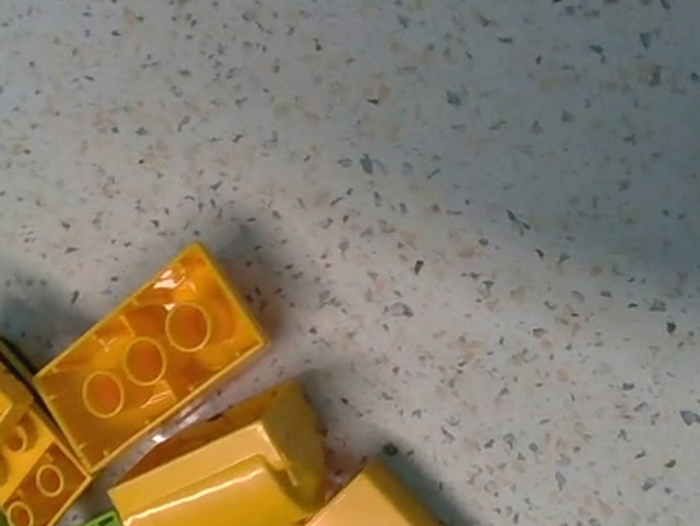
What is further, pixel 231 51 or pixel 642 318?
pixel 231 51

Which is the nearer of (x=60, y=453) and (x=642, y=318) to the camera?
(x=642, y=318)

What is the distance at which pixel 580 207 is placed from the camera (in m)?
0.181

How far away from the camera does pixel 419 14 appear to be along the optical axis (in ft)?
0.625

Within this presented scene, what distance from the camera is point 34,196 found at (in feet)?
0.720

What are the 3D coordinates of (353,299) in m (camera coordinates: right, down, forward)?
(0.001, 0.010, 0.195)

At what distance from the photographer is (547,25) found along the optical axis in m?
0.183

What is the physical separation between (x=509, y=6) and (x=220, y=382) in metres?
0.116

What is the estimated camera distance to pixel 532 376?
18.4 centimetres

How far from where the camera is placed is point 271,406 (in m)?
0.174

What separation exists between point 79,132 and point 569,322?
0.483 feet

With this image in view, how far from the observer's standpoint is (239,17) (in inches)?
7.97

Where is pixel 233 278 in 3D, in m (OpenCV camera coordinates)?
(-0.033, 0.005, 0.203)

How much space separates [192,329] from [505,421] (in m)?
0.082

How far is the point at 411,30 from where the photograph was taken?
191 mm

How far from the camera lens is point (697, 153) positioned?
17.5cm

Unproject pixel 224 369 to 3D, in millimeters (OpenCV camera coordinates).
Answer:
(-31, 26, 180)

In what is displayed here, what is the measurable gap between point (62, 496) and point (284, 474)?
0.073m

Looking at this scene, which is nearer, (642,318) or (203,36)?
(642,318)

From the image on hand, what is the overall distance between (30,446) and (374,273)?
0.108 metres

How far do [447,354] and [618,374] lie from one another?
0.131 ft
